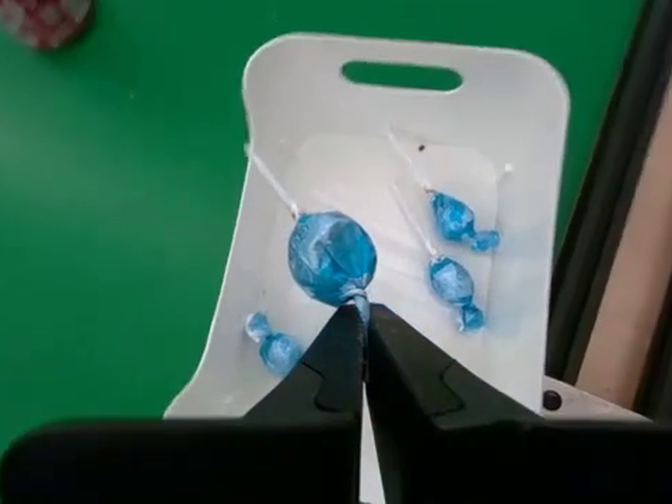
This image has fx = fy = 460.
Seen from the camera, the white bin near (511,97) lies at a depth of 0.20 m.
Seen from the camera, the white stick near (273,181) lies at a depth of 0.25 m.
Seen from the camera, the spot at pixel (207,63) lies at a depth of 0.30 m.
